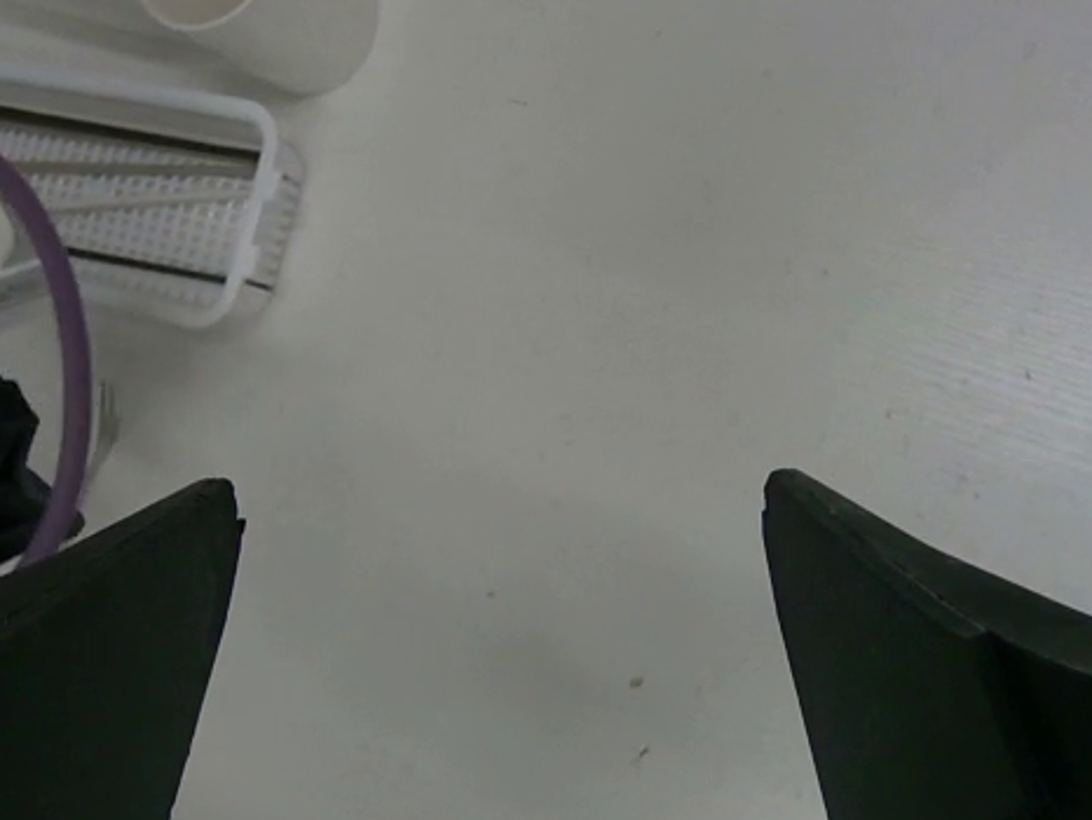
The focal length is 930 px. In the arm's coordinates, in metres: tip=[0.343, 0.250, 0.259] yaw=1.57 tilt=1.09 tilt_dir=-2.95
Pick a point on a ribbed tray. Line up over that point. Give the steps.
Ribbed tray: at (108, 193)
Spot straight below the gripper: (722, 521)
Offset right in the image ≈ -0.310 m
Offset up in the image ≈ 0.176 m
Image right, in the arm's axes = (cos(yaw), sin(yaw)) = (cos(1.57), sin(1.57)) = (0.001, 1.000)
Image up, in the arm's axes = (-sin(yaw), cos(yaw)) = (-1.000, 0.001)
Move = offset right × image right + offset up × image up = -0.310 × (0.001, 1.000) + 0.176 × (-1.000, 0.001) = (-0.176, -0.310) m
New position = tip + move = (0.343, 0.250) + (-0.176, -0.310) = (0.167, -0.060) m
Length of the move = √((-0.176)² + (-0.310)²) = 0.356 m
Already lined up (within 0.02 m)? 0.356 ≥ 0.02, so no
